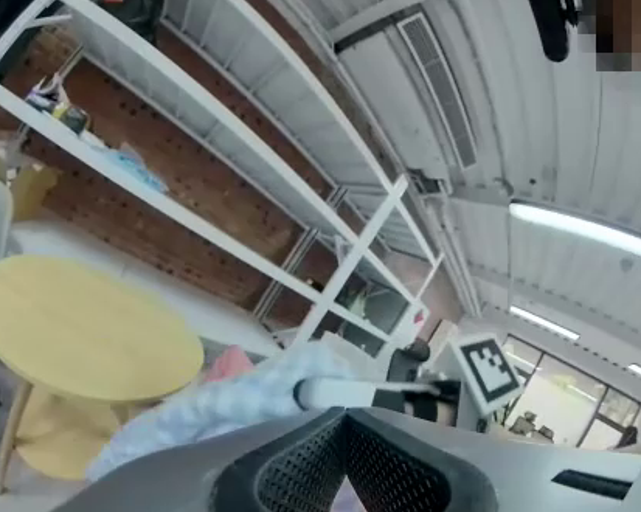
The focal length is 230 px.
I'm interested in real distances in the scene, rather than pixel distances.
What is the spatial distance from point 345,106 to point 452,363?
234.8cm

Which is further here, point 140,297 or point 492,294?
point 492,294

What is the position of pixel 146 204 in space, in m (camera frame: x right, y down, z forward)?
(-1.130, -0.371, 1.368)

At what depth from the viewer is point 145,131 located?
125.3 centimetres

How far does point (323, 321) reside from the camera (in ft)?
8.226

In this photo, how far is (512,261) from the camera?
9.679 feet

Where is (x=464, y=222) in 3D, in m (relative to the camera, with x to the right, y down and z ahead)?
(2.105, -0.550, 3.124)

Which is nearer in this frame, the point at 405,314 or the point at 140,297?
the point at 140,297

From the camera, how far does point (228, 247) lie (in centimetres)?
109.6

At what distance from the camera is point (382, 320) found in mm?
2379

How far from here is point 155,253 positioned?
1.460 metres

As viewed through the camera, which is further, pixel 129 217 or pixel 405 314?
pixel 405 314

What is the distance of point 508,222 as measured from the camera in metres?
2.470

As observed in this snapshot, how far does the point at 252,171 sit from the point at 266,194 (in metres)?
0.270

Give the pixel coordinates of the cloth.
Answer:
[211,411]

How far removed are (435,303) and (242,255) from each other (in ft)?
13.507

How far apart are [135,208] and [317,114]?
50.18 inches

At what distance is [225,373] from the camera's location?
0.386m
